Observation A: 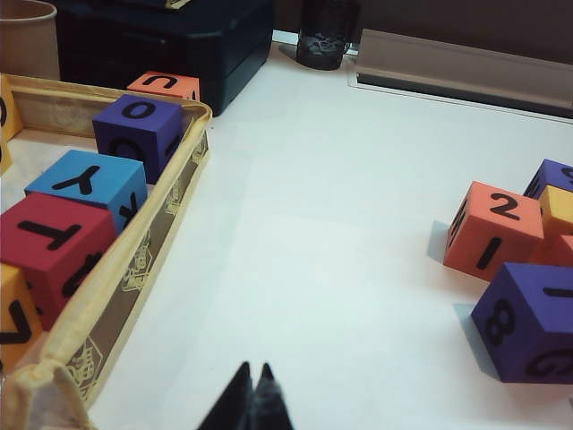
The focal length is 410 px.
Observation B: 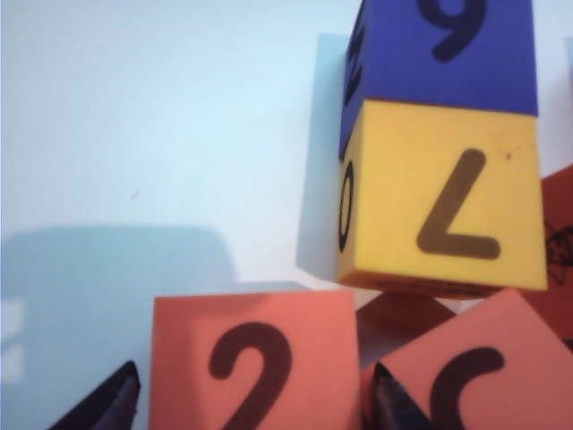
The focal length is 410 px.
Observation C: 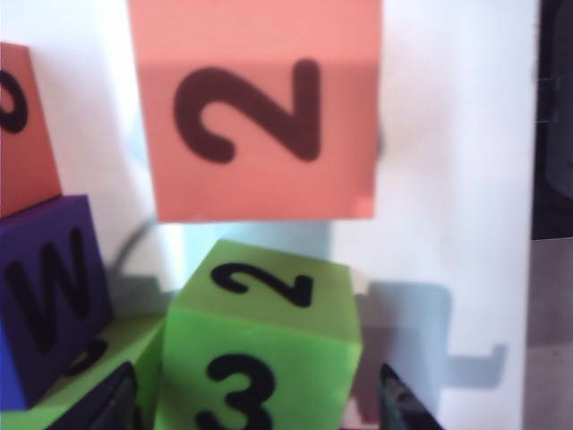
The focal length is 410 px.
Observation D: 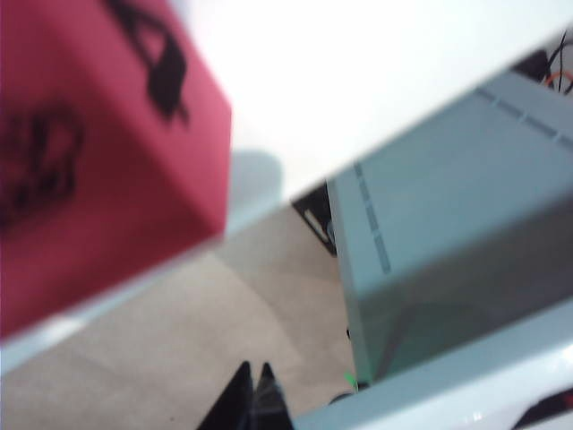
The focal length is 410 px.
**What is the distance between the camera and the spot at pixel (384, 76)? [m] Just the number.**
0.103

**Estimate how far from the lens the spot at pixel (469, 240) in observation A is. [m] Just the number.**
0.292

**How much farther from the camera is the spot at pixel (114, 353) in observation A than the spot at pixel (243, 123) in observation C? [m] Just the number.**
0.127

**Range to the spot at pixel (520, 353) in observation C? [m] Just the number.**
0.154

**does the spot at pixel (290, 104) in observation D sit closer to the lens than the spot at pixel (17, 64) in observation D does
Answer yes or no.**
No

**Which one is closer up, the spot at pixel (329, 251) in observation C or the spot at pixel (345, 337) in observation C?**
spot at pixel (345, 337) in observation C

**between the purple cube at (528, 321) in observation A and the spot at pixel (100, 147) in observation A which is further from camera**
spot at pixel (100, 147) in observation A

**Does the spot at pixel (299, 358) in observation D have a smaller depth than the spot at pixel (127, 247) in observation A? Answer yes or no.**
No

